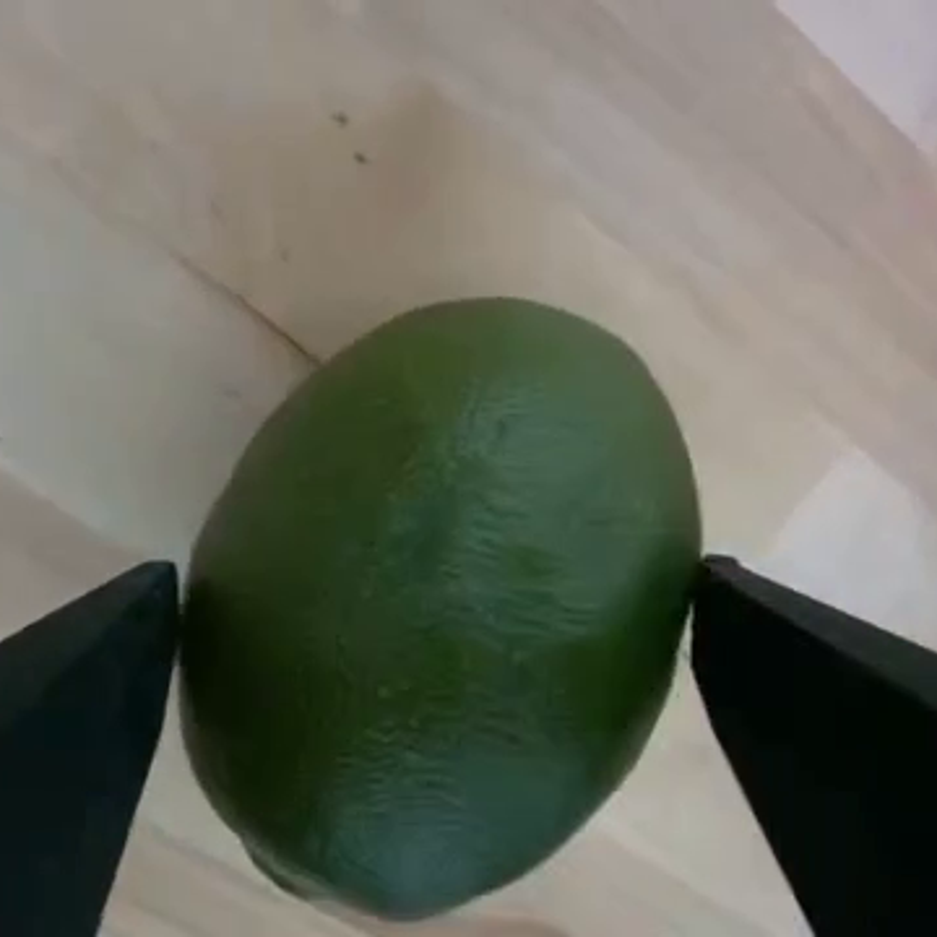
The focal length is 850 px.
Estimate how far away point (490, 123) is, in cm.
13.5
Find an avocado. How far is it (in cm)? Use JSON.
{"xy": [446, 599], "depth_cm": 9.6}
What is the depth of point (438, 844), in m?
0.097
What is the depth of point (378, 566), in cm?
9.6
